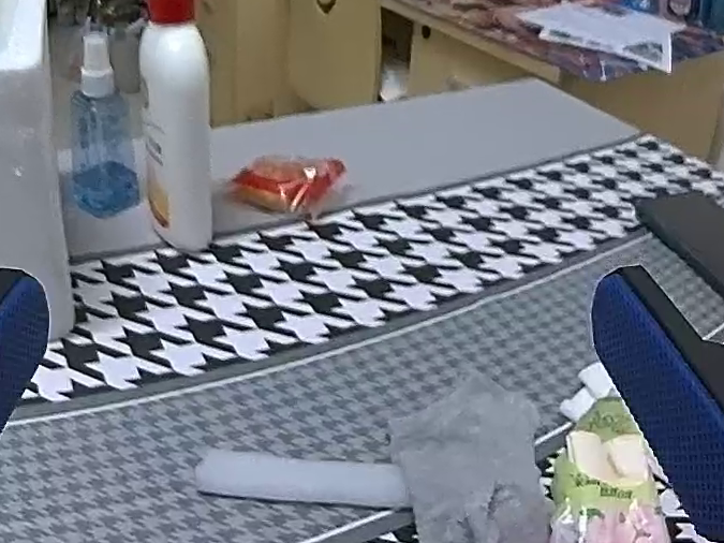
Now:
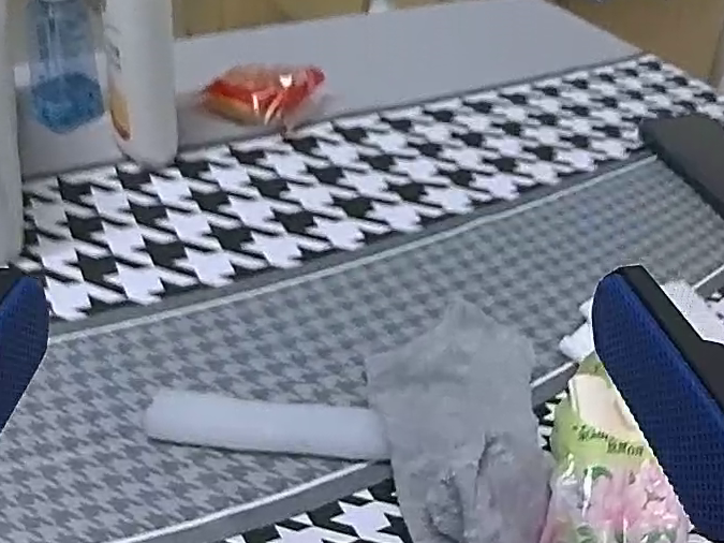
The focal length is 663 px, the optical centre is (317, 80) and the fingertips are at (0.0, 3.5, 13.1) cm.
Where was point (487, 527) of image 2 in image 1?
out of view
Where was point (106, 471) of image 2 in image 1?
[162, 520]
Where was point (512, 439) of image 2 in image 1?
[517, 488]
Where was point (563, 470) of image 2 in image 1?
[561, 512]
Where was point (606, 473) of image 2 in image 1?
[599, 514]
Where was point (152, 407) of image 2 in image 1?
[201, 465]
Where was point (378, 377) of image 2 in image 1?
[399, 437]
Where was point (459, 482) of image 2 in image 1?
[472, 522]
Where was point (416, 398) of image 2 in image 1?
[433, 455]
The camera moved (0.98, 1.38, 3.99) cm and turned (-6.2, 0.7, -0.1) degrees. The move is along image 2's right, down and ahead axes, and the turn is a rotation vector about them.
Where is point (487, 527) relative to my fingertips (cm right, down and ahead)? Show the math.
In image 1: out of view, so can't triangulate
Estimated depth ≈ 16.6 cm
Right of the camera ≈ 5.3 cm
Down from the camera ≈ 13.8 cm
From the fingertips = (right, down, depth) - fingertips = (5.3, 13.8, 16.6) - (0.0, 3.5, 13.1) = (5.3, 10.3, 3.5) cm
Would the fingertips close on that exact spot? no
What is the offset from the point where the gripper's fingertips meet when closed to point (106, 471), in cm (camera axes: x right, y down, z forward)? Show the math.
In image 1: (162, 520)
Lens distortion: too large to triangulate
Estimated depth ≈ 20.6 cm
Right of the camera ≈ -7.8 cm
Down from the camera ≈ 14.5 cm
From the fingertips = (right, down, depth) - fingertips = (-7.8, 14.5, 20.6) - (0.0, 3.5, 13.1) = (-7.8, 11.0, 7.5) cm
Would the fingertips close on that exact spot? no
